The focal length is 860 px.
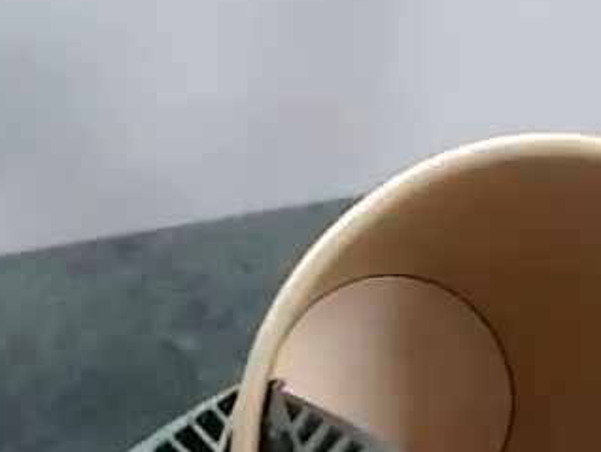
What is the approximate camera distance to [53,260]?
18.98 inches

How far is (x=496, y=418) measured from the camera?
20.3 cm

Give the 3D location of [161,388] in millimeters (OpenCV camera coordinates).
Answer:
(-72, 84, 439)

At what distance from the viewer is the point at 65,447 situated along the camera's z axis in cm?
41.6

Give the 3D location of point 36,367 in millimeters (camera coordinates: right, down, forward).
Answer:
(-137, 74, 443)

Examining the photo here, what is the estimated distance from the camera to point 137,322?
0.46 m

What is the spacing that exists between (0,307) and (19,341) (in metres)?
0.02

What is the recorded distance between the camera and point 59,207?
503mm

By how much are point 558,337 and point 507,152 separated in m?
0.07

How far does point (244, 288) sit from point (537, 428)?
11.86 inches

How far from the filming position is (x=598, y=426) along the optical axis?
0.17m

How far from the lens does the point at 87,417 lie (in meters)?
0.43

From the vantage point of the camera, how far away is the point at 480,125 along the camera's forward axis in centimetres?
53.7

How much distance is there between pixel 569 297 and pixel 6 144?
372 millimetres

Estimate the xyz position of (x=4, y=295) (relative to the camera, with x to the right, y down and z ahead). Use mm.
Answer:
(-161, 38, 466)

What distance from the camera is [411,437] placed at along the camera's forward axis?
0.664 feet
